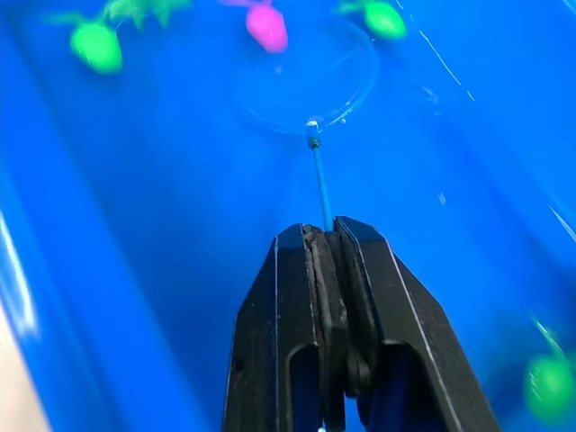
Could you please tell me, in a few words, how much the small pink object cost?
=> Sorry, the photo can't tell.
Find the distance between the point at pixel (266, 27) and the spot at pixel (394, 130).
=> 3.0 inches
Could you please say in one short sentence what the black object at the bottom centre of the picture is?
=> It is a gripper with two black jaws.
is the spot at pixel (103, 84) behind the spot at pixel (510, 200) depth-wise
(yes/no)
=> No
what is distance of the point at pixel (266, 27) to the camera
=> 6.4 inches
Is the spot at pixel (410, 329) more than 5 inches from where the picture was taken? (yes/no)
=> No
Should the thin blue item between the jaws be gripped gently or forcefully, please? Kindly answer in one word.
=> Gently
